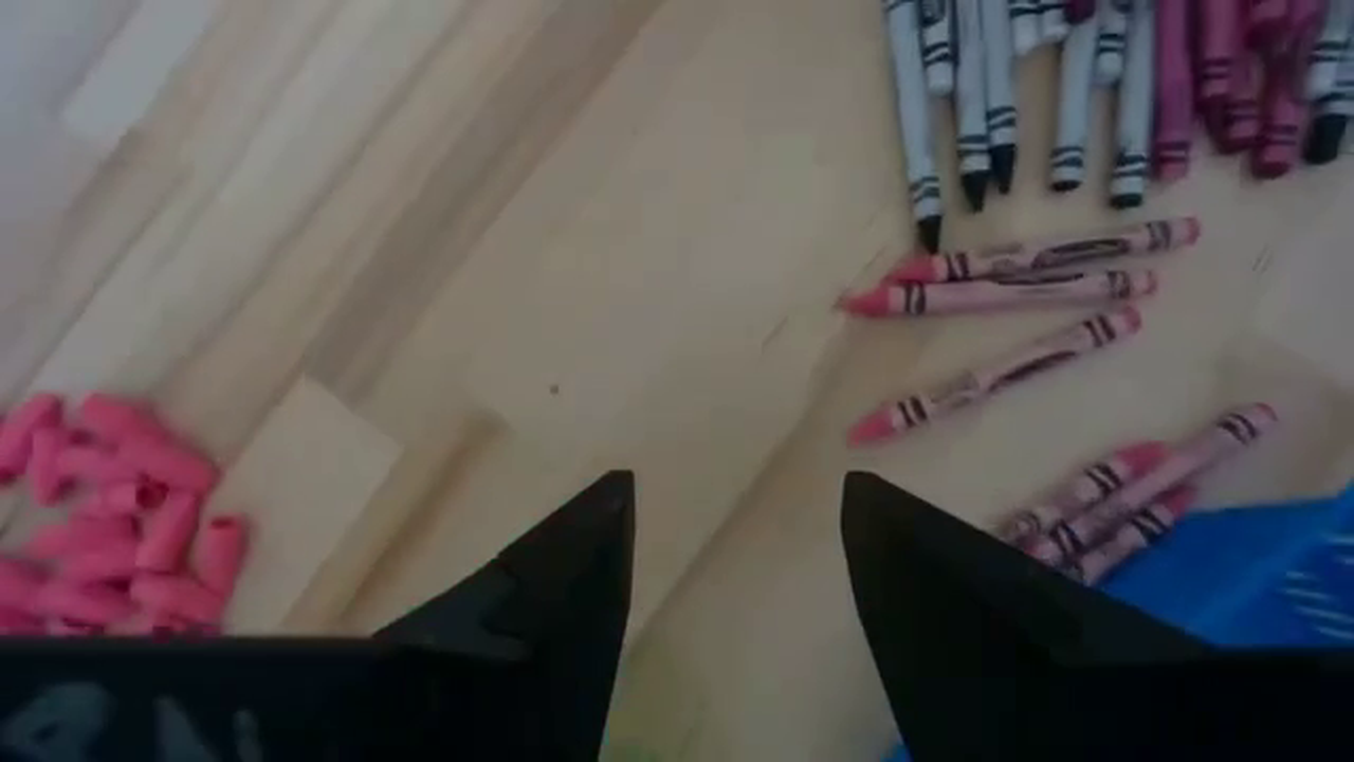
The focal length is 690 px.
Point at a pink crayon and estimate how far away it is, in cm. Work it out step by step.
Location: (1111, 327)
Edges: (849, 438), (1139, 315)
Size in pixels = √((1139 - 849)² + (438 - 315)²) = 315 px
True size ≈ 9.3 cm
Depth = focal length × true size / size in pixels = 690 × 9.3 / 315 = 20.4 cm
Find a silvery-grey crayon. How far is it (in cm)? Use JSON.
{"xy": [915, 157], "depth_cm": 20.7}
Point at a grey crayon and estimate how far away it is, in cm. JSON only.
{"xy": [1135, 87], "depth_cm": 20.3}
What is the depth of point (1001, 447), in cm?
20.7
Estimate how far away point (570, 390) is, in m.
0.21
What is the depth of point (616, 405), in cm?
21.2
